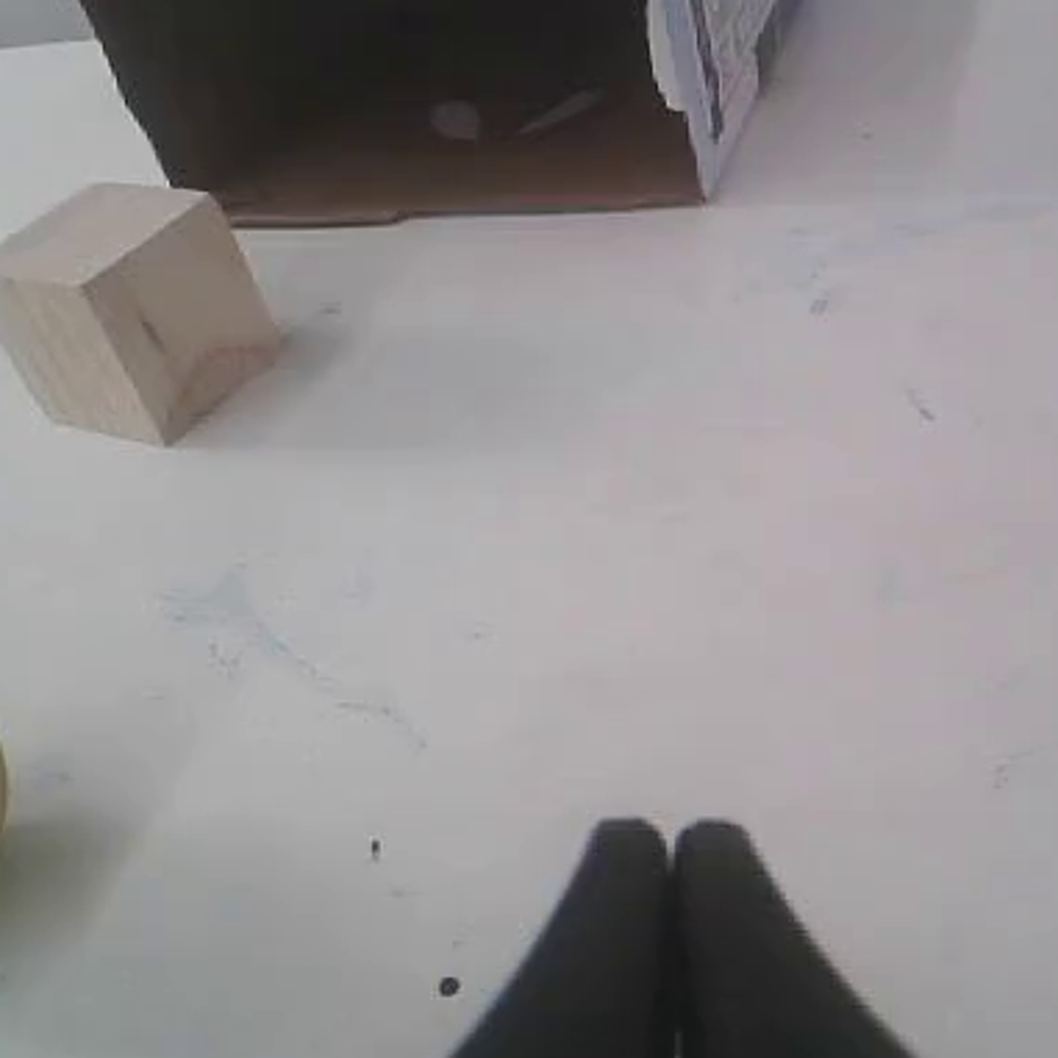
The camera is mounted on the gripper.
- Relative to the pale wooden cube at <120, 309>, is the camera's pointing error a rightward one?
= yes
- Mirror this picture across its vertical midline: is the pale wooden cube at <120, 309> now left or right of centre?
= right
